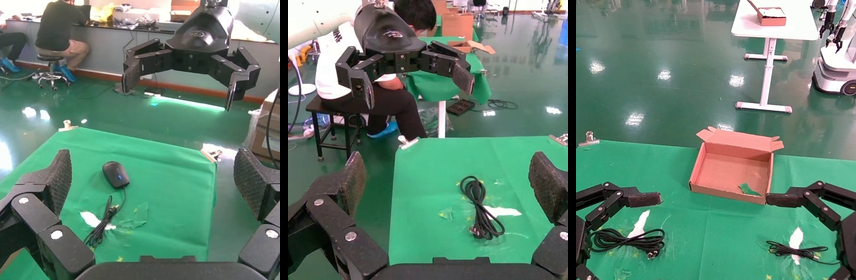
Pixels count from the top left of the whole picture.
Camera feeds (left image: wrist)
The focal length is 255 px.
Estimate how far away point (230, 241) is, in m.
1.54
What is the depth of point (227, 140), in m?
2.40
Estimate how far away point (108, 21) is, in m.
3.23
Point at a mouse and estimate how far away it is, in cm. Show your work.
Pixel: (115, 174)
Endpoints: (106, 179), (125, 170)
Size in pixels = sqrt((125 - 106)^2 + (179 - 170)^2) = 21 px
Real size: about 6.1 cm
Depth = focal length * real size / size in pixels = 255 * 6.1 / 21 = 74.1 cm
